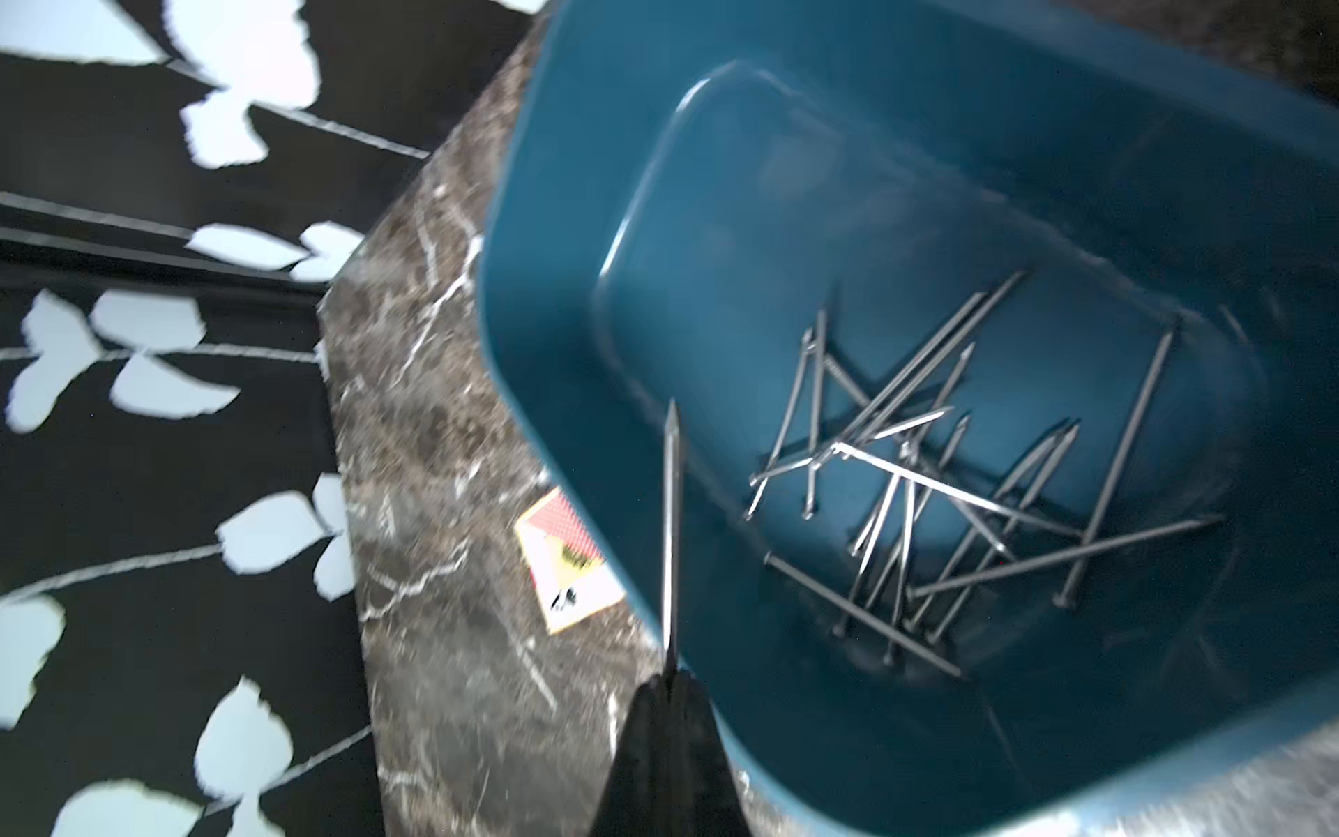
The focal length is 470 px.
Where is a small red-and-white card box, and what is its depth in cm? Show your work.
Location: (570, 572)
Edges: (525, 511), (588, 615)
Span in pixels = √((588 − 525)² + (615 − 511)²) = 122 px
Real span ≈ 6.8 cm
Depth = focal length × real span / span in pixels = 470 × 6.8 / 122 = 26.2 cm
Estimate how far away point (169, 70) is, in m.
0.301
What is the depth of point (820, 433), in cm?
17.6
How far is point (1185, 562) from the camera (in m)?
0.113
